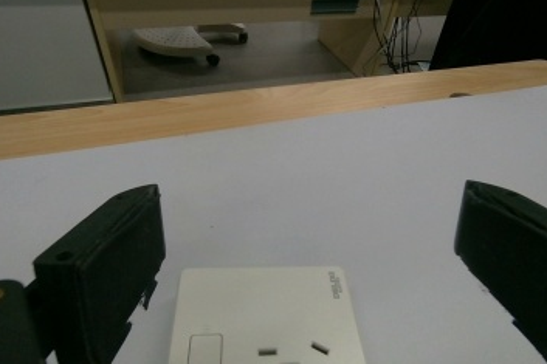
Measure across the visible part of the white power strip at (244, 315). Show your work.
True span ≈ 8.4 cm
Endpoints: (175, 315), (354, 315)
Span in pixels = 354 − 175 = 179 px
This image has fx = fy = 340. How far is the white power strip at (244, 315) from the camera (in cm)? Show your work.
Distance from the camera = focal length × true span ÷ span in pixels = 340 × 8.4 ÷ 179 = 16.0 cm
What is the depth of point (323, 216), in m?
0.235
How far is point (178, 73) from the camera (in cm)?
161.6
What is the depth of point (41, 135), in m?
0.298
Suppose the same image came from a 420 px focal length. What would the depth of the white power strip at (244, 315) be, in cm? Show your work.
Distance from the camera = focal length × true span ÷ span in pixels = 420 × 8.4 ÷ 179 = 19.7 cm
